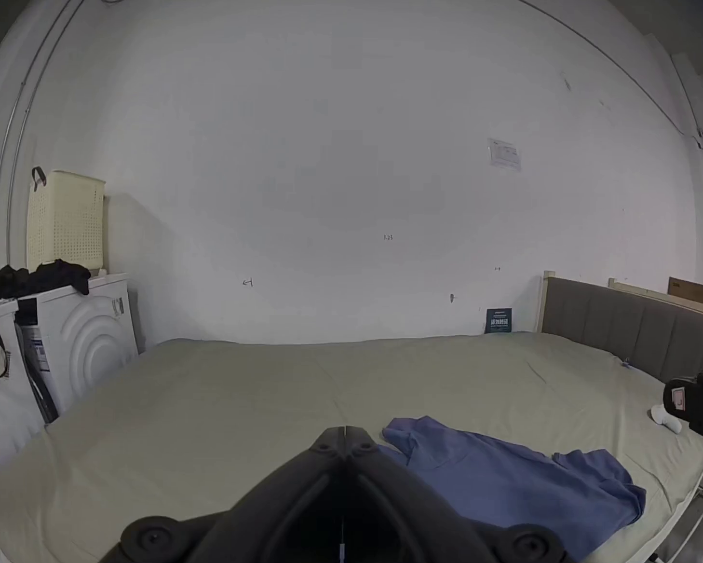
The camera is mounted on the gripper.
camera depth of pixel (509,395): 65.4 centimetres
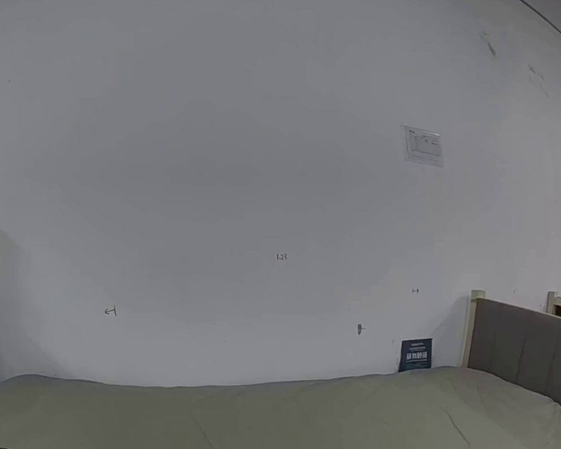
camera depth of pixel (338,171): 128.5 centimetres
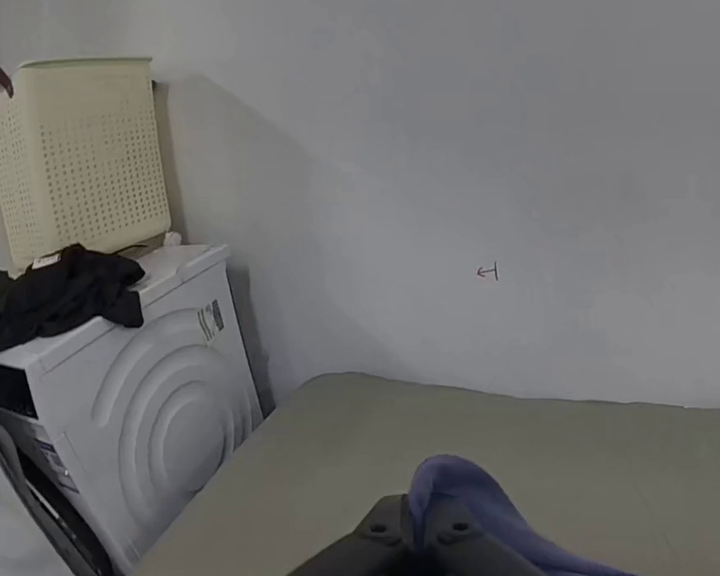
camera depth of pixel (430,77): 87.2 centimetres
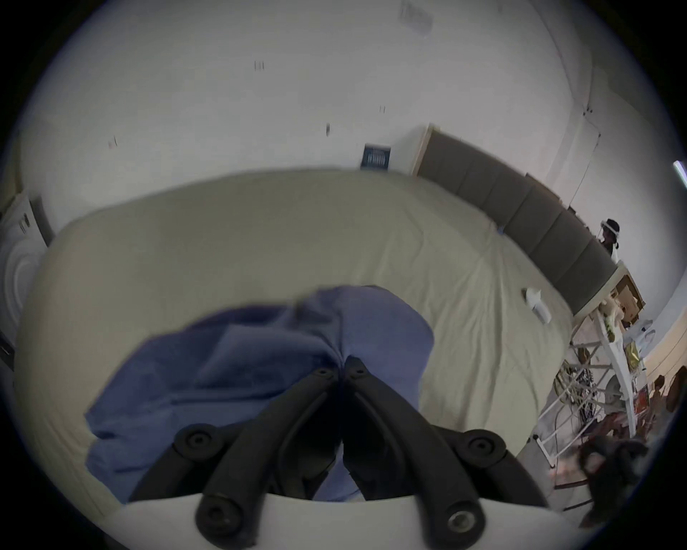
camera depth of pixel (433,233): 56.1 centimetres
